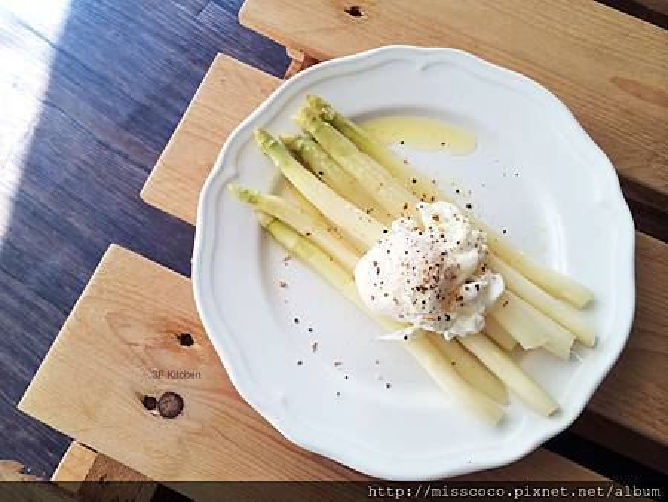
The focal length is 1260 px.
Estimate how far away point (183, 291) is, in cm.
78.4
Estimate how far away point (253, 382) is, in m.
0.737
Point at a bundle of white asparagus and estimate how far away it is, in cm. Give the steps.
Position in the image: (359, 219)
Endpoints: (259, 129), (555, 403)
Size in pixels = sqrt((555 - 259)^2 + (403 - 129)^2) = 403 px
Actual size ≈ 24.8 cm
Distance = focal length * actual size / size in pixels = 1260 * 24.8 / 403 = 77.5 cm
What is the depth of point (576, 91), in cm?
84.0
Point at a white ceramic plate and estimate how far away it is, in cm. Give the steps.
Position in the image: (505, 192)
Endpoints: (256, 409), (576, 124)
Size in pixels = sqrt((576 - 256)^2 + (409 - 124)^2) = 429 px
Actual size ≈ 26.2 cm
Distance = focal length * actual size / size in pixels = 1260 * 26.2 / 429 = 77.0 cm
